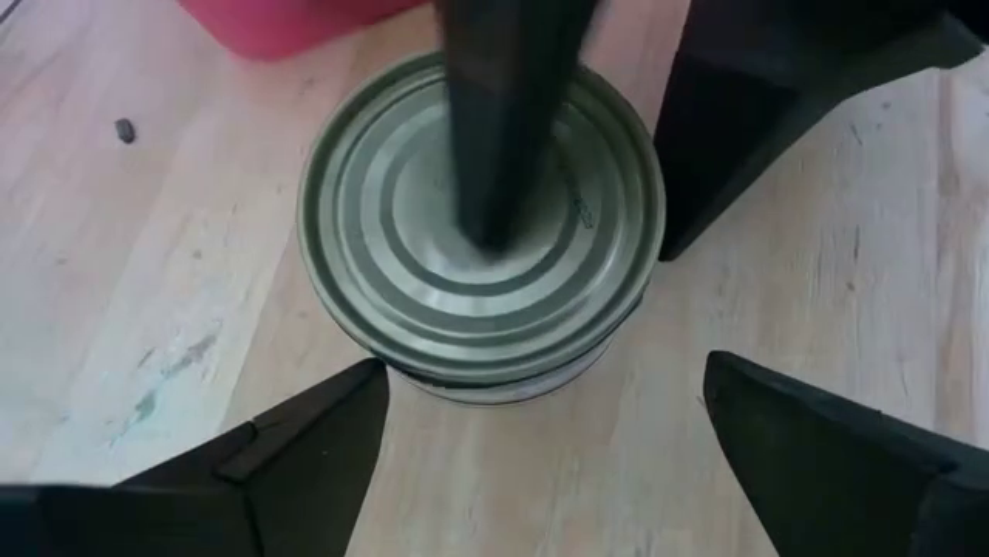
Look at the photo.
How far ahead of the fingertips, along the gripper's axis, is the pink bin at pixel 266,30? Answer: 85 mm from the fingertips.
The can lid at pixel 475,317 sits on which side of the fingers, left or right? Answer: left
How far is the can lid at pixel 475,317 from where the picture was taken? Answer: Looks like 75 mm.
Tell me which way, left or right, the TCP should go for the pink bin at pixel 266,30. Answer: Left!
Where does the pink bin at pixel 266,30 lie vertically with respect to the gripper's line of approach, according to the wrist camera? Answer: 78 mm up in the wrist view.
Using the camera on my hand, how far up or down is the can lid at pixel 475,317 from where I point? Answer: 25 mm up in the wrist view.
